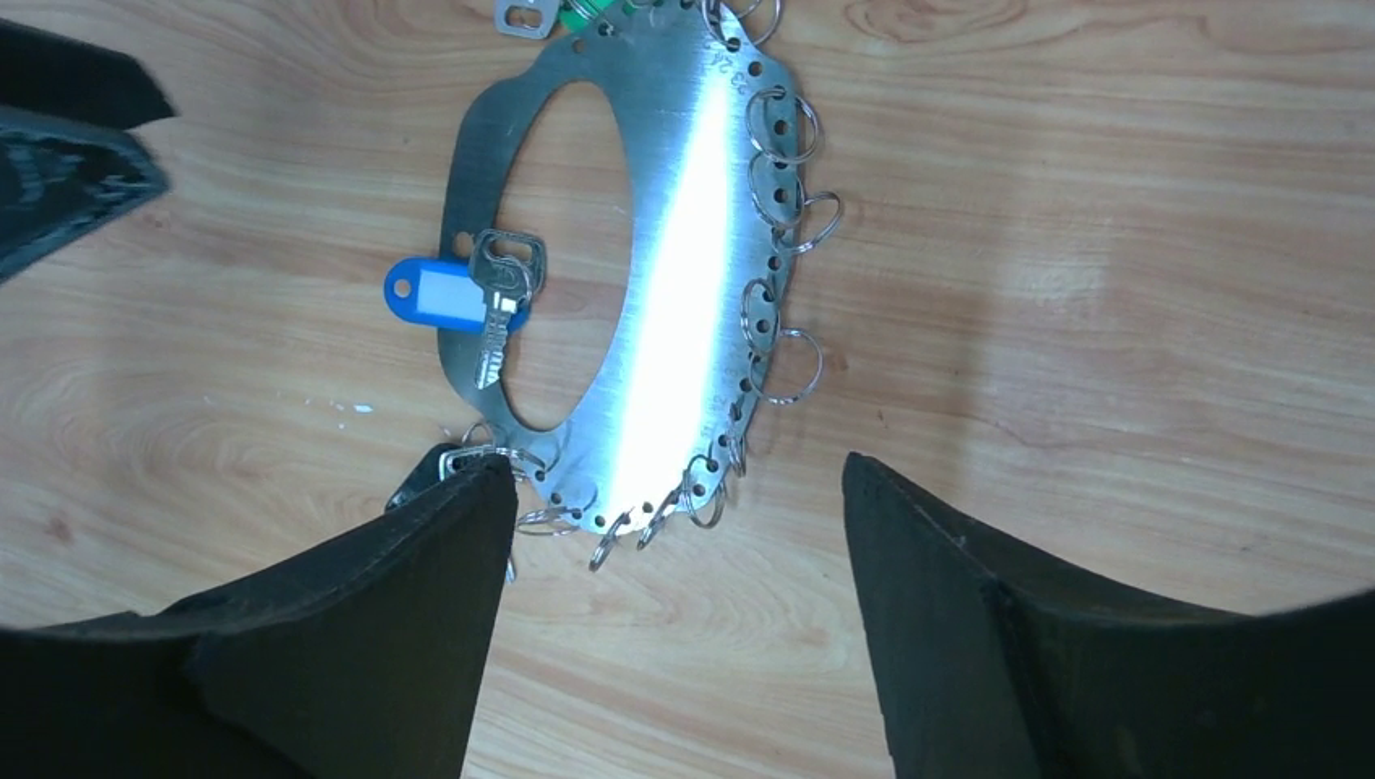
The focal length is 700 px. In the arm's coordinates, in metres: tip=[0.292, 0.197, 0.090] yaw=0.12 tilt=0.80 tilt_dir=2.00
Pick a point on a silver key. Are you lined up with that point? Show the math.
Silver key: pixel (508, 276)
Where the gripper would land if lowered straight down: (733, 414)
Error right in the picture ≈ -0.076 m
Error up in the picture ≈ 0.044 m
Picture right, in the arm's axes = (cos(yaw), sin(yaw)) = (cos(0.12), sin(0.12)) = (0.993, 0.120)
Picture up, in the arm's axes = (-sin(yaw), cos(yaw)) = (-0.120, 0.993)
Move = error right · picture right + error up · picture up = -0.076 · (0.993, 0.120) + 0.044 · (-0.120, 0.993) = (-0.081, 0.035) m
Goal = tip + move = (0.292, 0.197) + (-0.081, 0.035) = (0.211, 0.232) m
Length of the move = √((-0.081)² + 0.035²) = 0.088 m
Lined up (within 0.02 m)? 0.088 ≥ 0.02, so no
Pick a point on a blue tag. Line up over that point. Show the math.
Blue tag: pixel (432, 292)
Where the gripper would land if lowered straight down: (733, 414)
Error right in the picture ≈ -0.101 m
Error up in the picture ≈ 0.039 m
Picture right, in the arm's axes = (cos(yaw), sin(yaw)) = (cos(0.12), sin(0.12)) = (0.993, 0.120)
Picture up, in the arm's axes = (-sin(yaw), cos(yaw)) = (-0.120, 0.993)
Move = error right · picture right + error up · picture up = -0.101 · (0.993, 0.120) + 0.039 · (-0.120, 0.993) = (-0.105, 0.027) m
Goal = tip + move = (0.292, 0.197) + (-0.105, 0.027) = (0.187, 0.224) m
Length of the move = √((-0.105)² + 0.027²) = 0.108 m
Lined up before the move (within 0.02 m)? 0.108 ≥ 0.02, so no
